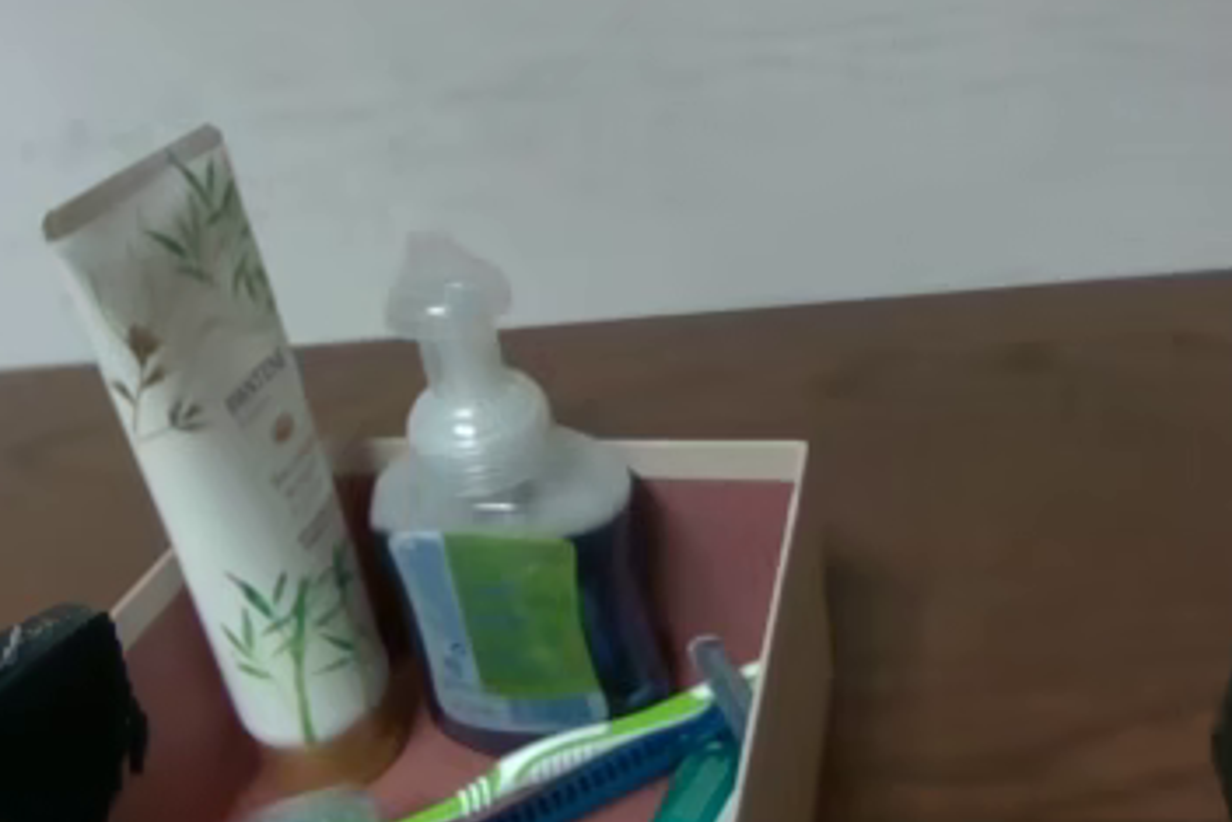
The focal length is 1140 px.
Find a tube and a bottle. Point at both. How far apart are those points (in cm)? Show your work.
Tube: at (222, 466), depth ≈ 31.0 cm
Bottle: at (491, 575), depth ≈ 32.8 cm
Gap in the image plane ≈ 7.9 cm
Depth gap = 32.8 - 31.0 = 1.8 cm
Distance = √(gap in the image plane² + depth gap²) = √(7.9² + 1.8²) = 8.1 cm
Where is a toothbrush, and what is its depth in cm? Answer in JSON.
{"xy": [467, 809], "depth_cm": 31.3}
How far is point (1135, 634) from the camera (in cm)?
38.0
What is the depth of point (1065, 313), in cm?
58.9
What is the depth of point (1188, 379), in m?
0.517
